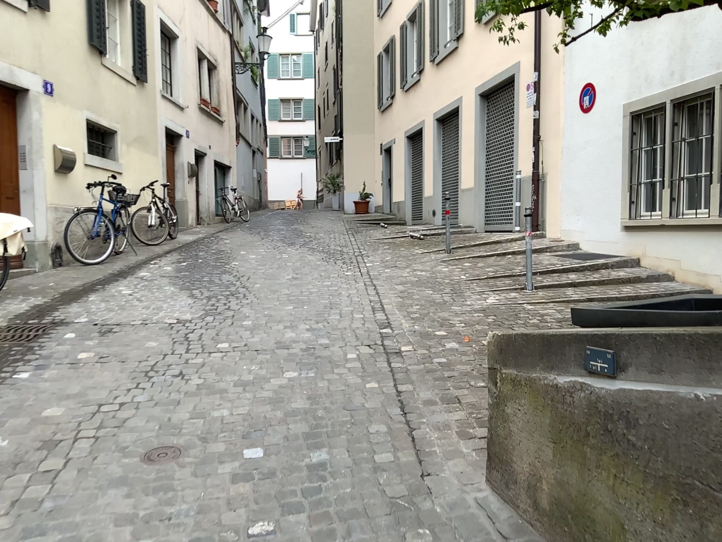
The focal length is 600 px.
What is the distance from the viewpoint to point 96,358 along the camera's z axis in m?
4.05

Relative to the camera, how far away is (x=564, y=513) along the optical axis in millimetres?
1967

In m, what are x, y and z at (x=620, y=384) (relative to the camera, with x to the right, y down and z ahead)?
(0.74, 0.31, 1.67)

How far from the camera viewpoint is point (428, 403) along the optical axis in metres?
3.21

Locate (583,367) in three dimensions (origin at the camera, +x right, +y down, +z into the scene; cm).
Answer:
(70, 29, 184)

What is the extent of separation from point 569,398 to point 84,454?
213cm

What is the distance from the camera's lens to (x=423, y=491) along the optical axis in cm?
237

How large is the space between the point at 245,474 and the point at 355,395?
0.96 metres

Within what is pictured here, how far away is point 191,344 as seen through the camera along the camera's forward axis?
436cm

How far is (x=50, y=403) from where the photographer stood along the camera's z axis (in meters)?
3.31

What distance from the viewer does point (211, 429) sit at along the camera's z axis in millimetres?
2967

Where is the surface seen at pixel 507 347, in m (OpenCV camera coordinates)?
(0.58, 0.29, 2.28)

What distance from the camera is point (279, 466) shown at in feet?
8.53

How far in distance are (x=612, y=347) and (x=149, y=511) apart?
1.77 m

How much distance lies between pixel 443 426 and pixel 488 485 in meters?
0.58

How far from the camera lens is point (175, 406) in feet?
10.6

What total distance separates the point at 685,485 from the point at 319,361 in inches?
104
